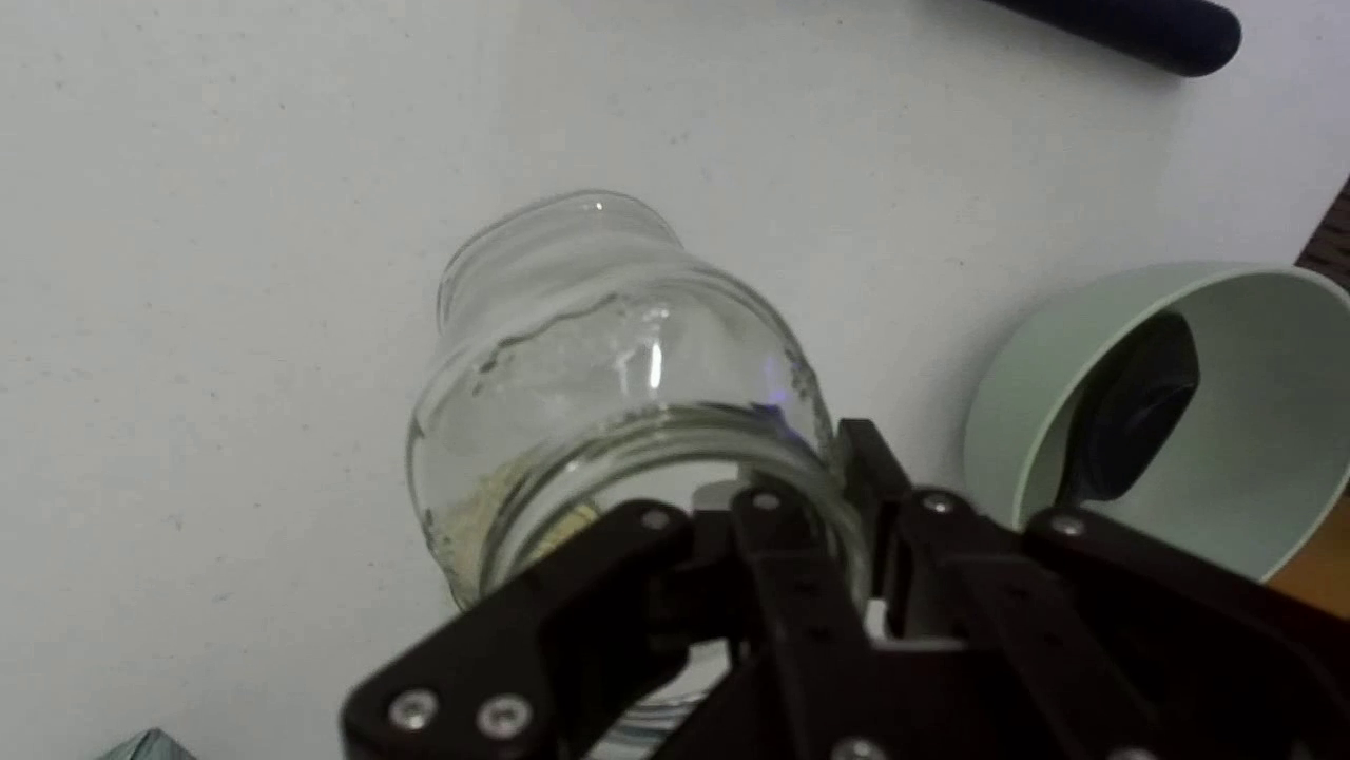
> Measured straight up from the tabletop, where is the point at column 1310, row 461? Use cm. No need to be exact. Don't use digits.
Six centimetres
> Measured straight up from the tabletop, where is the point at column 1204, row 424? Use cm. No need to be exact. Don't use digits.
Two centimetres
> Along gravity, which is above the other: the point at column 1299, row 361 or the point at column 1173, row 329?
The point at column 1299, row 361
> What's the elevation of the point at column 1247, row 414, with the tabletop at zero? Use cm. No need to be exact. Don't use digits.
Three centimetres
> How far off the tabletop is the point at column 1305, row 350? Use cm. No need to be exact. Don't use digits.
Five centimetres
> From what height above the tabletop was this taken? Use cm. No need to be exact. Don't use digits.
Twenty-six centimetres
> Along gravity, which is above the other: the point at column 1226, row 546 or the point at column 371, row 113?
The point at column 1226, row 546
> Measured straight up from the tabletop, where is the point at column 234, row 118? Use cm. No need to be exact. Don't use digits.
Zero centimetres
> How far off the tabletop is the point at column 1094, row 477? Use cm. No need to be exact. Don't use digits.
Four centimetres
